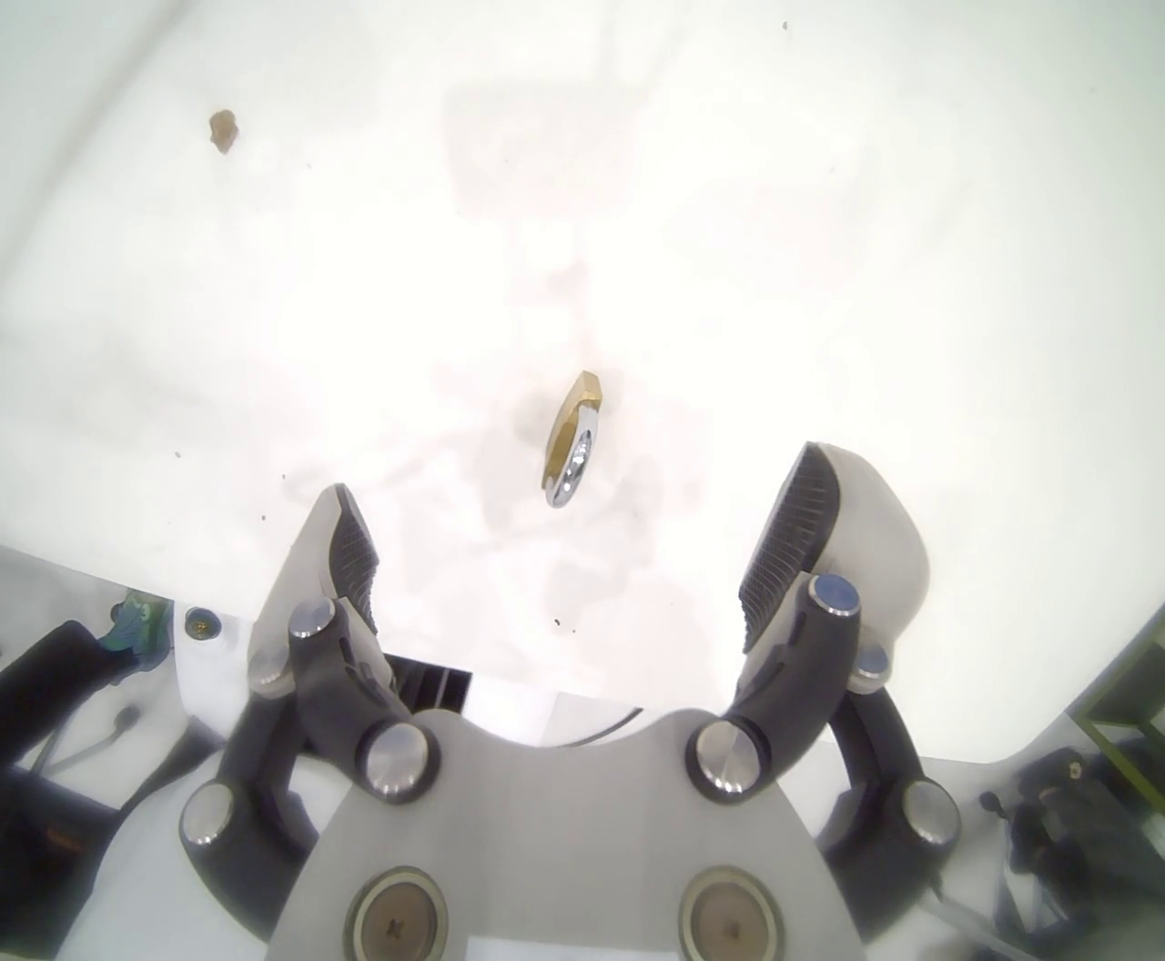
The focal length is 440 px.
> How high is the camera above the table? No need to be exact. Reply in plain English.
It's 190 mm up.
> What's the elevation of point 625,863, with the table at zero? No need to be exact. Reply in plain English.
Its height is 165 mm.
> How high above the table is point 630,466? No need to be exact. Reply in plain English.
It's 0 mm up.
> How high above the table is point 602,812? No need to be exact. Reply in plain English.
It's 160 mm up.
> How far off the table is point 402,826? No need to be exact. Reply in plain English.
It's 161 mm up.
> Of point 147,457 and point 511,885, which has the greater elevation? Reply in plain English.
It's point 511,885.
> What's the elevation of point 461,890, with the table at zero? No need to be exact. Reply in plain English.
Its height is 167 mm.
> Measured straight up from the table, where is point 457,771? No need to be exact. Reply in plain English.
It's 154 mm up.
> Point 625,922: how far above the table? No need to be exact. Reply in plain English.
Its height is 170 mm.
